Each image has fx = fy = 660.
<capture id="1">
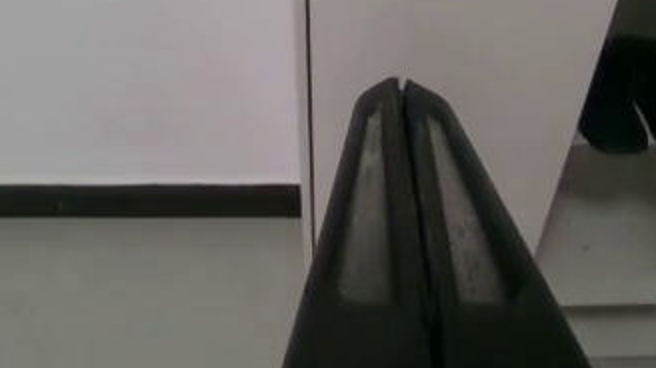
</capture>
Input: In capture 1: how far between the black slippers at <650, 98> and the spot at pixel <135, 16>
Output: 60.9 cm
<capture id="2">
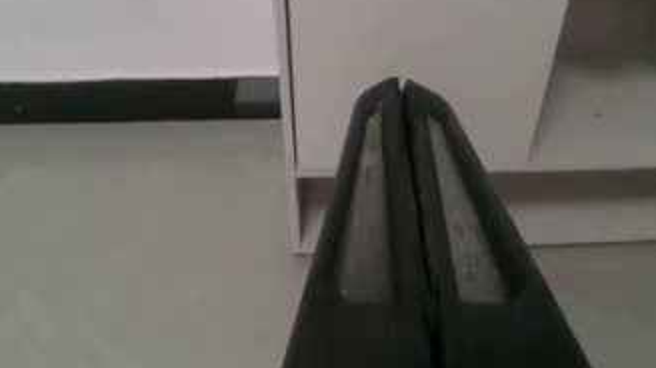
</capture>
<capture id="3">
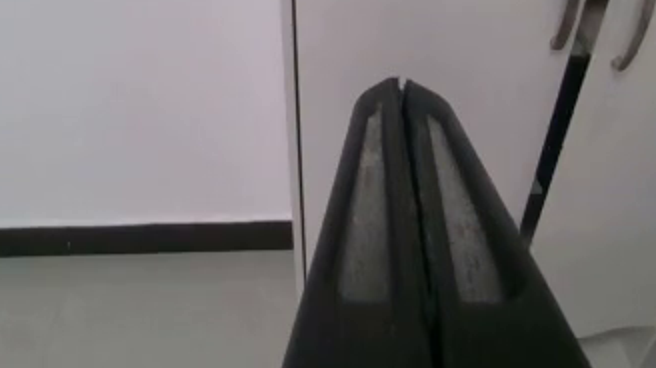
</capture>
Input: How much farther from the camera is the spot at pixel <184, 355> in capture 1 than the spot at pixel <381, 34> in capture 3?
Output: 37.2 cm
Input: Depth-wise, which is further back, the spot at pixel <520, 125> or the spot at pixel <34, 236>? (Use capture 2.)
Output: The spot at pixel <34, 236>
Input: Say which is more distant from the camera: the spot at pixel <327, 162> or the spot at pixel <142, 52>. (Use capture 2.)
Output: The spot at pixel <142, 52>
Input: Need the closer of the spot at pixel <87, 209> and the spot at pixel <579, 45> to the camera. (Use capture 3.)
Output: The spot at pixel <579, 45>
